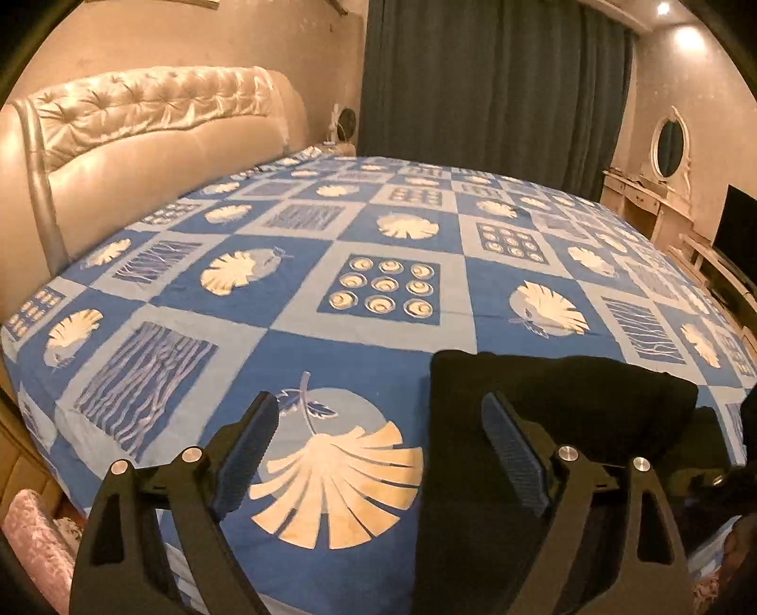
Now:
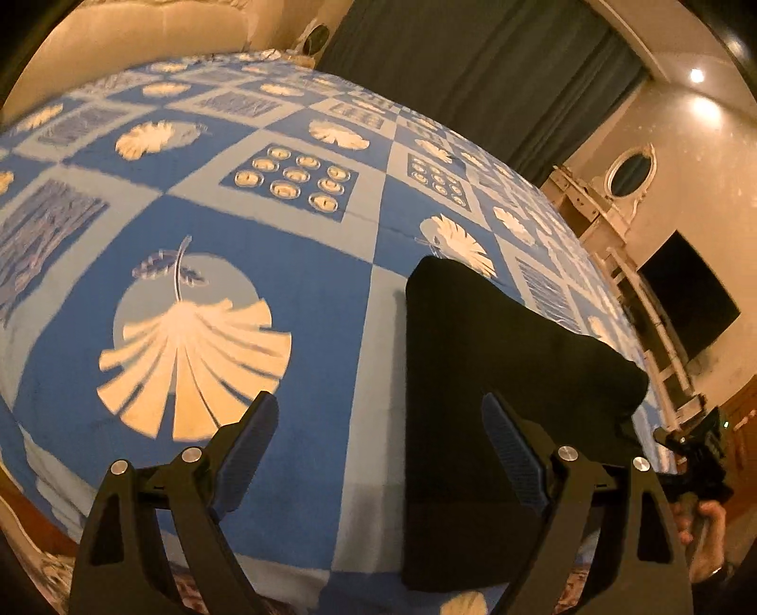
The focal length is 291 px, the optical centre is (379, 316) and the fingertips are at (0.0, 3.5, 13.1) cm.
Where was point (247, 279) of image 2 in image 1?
[372, 405]
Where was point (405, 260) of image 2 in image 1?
[505, 345]
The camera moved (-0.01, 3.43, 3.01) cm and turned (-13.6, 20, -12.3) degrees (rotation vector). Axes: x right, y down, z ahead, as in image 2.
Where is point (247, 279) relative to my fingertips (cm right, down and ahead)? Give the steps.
In image 1: (372, 405)
Lens distortion: too large to triangulate
Depth by eye ≈ 20.1 cm
Right of the camera ≈ -9.9 cm
Down from the camera ≈ -2.8 cm
From the fingertips = (right, down, depth) - fingertips = (-9.9, -2.8, 20.1) - (0.0, 3.5, 13.1) = (-9.9, -6.3, 7.0) cm
Would closing now pinch that exact spot? no
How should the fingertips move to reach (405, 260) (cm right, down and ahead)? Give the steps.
In image 1: (505, 345)
Lens distortion: too large to triangulate
Depth by eye ≈ 30.5 cm
Right of the camera = (x - centre x) × depth / focal length = (405 - 379) × 30.5 / 291 = 2.7 cm
Down from the camera = (y - centre y) × depth / focal length = (260 - 316) × 30.5 / 291 = -5.9 cm
From the fingertips = (right, down, depth) - fingertips = (2.7, -5.9, 30.5) - (0.0, 3.5, 13.1) = (2.7, -9.4, 17.4) cm
Would closing now pinch that exact spot? no
